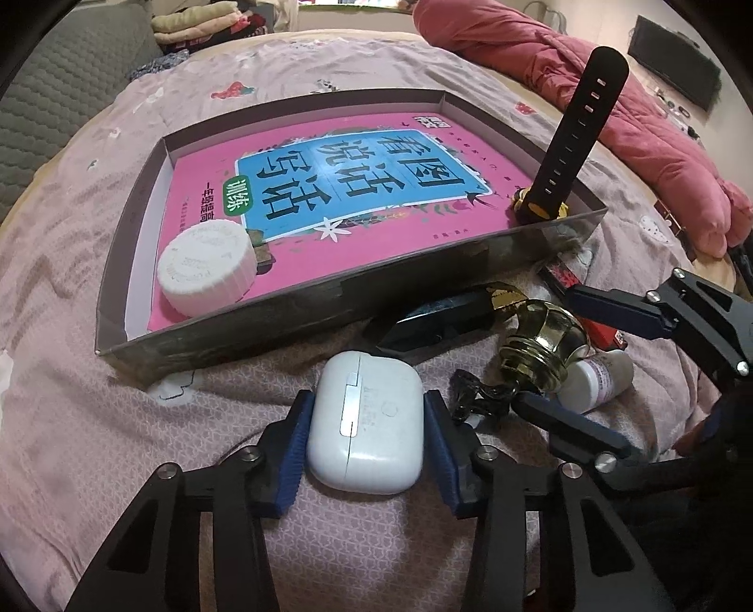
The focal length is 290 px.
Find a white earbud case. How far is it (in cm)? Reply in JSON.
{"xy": [364, 423], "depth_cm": 9.7}
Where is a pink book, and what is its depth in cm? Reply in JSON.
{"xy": [353, 197], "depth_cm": 16.4}
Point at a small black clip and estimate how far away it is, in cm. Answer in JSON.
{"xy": [475, 393], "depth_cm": 10.9}
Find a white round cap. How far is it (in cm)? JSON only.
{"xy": [207, 268], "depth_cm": 11.0}
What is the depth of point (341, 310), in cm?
11.5
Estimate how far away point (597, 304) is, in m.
0.107
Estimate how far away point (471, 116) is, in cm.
23.0
